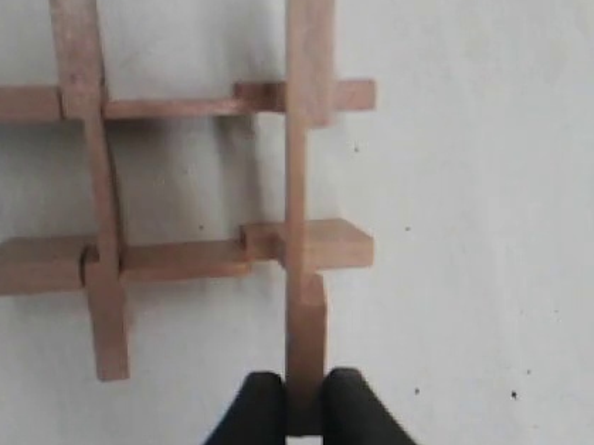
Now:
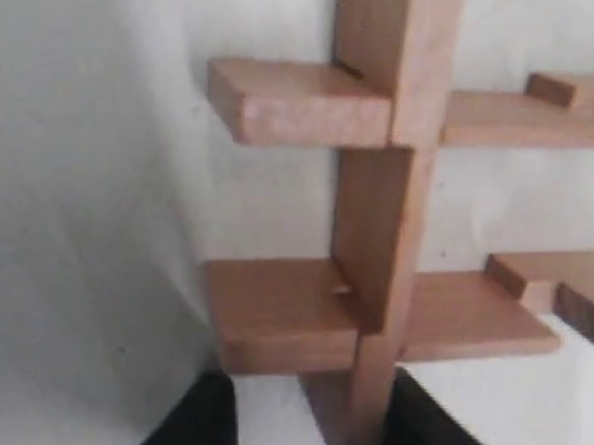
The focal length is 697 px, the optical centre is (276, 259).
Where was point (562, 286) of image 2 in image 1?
[273, 236]
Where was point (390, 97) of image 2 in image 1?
[57, 86]
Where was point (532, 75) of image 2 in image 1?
[234, 84]
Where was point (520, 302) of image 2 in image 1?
[246, 251]
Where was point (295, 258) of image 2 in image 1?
[75, 234]
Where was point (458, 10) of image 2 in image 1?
[87, 25]
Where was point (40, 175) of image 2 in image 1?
out of view
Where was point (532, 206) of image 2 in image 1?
[266, 185]
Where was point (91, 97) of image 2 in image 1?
out of view
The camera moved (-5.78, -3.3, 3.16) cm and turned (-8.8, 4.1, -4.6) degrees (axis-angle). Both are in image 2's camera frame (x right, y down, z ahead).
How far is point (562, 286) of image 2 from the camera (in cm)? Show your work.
In image 1: (273, 236)
Lens distortion: small
Corrected for the turn = (273, 236) rotated by (8.8, -4.1, 4.6) degrees = (229, 125)
Shift in x = 229 - 562 = -333 px
Pixels from centre = 229 - 276 = -47 px
Depth = (focal length · move right - pixels from centre · move ahead) / shift = (697 · (-5.78) - (-47) · 3.16) / (-333) = (-4028.66 - (-148.52)) / (-333) = -3880.14 / (-333) = 11.7 cm
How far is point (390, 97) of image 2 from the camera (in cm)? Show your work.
In image 1: (57, 86)
Lens distortion: small
Corrected for the turn = (57, 86) rotated by (8.8, -4.1, 4.6) degrees = (7, -60)
Shift in x = 7 - 390 = -383 px
Pixels from centre = 7 - 276 = -269 px
Depth = (focal length · move right - pixels from centre · move ahead) / shift = (697 · (-5.78) - (-269) · 3.16) / (-383) = (-4028.66 - (-850.04)) / (-383) = -3178.62 / (-383) = 8.3 cm
